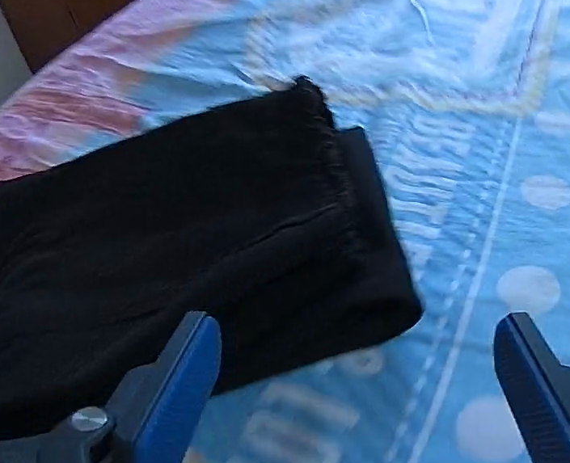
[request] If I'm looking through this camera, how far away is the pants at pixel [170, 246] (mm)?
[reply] roughly 272 mm
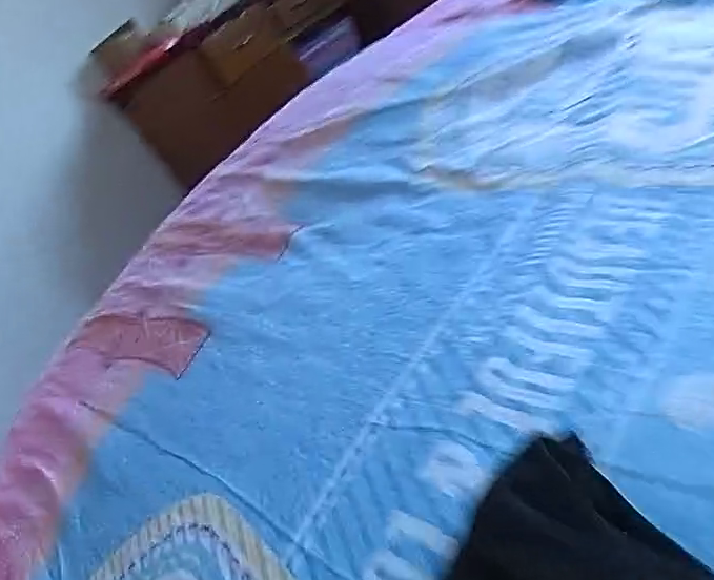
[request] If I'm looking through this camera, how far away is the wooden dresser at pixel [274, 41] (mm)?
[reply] roughly 1943 mm
